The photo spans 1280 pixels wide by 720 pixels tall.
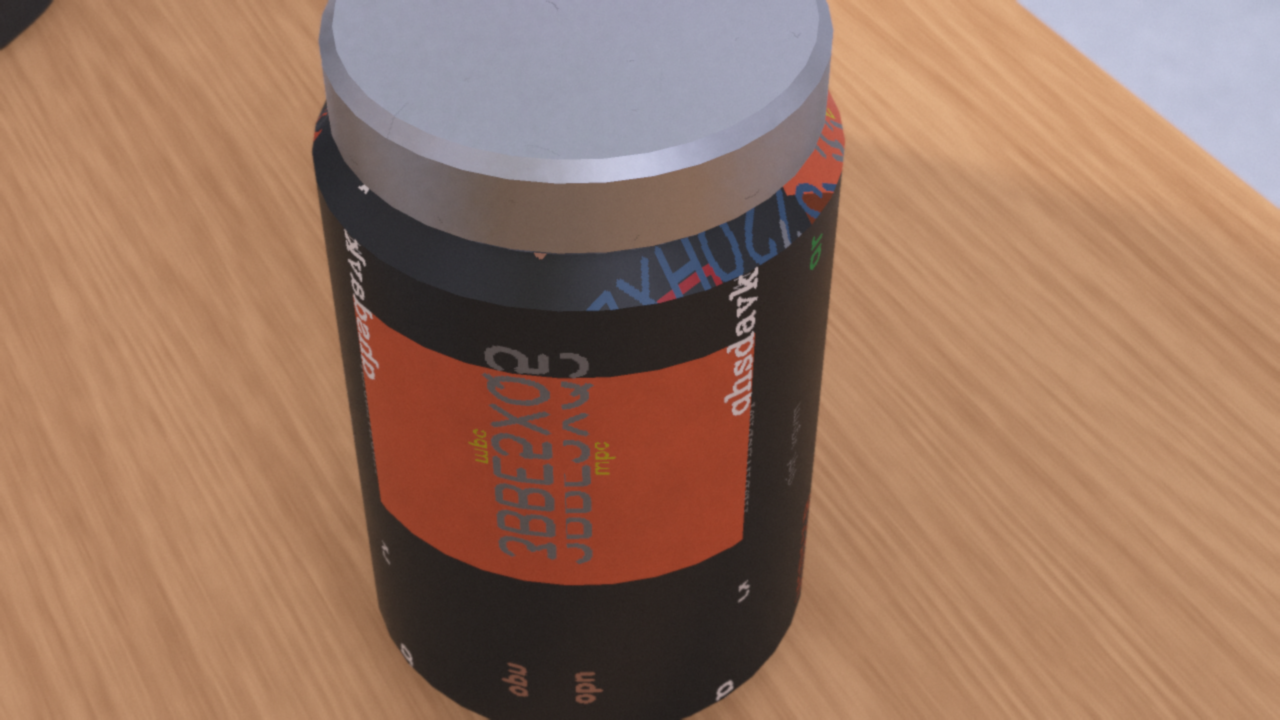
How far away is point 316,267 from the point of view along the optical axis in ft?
1.280

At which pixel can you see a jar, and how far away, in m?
[582,334], 0.240 m

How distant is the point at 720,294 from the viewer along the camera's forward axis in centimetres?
24.2

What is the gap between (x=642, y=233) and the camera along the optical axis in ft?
0.766

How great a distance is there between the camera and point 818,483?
0.348 metres

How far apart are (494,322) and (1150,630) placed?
14.4 cm

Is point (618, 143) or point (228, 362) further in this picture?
point (228, 362)

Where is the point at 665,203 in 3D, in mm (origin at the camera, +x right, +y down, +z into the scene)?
(3, -19, 231)

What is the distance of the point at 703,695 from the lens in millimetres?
302

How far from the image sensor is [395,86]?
237 mm

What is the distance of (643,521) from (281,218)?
164 millimetres

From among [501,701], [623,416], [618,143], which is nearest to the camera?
[618,143]

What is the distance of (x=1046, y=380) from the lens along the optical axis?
36.7cm

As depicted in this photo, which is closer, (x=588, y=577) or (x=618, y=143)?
(x=618, y=143)

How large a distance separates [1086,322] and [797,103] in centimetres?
16.0

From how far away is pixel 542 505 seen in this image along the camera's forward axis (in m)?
0.263

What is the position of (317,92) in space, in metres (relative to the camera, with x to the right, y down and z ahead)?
(-0.074, -0.061, 0.434)

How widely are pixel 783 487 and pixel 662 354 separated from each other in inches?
1.84
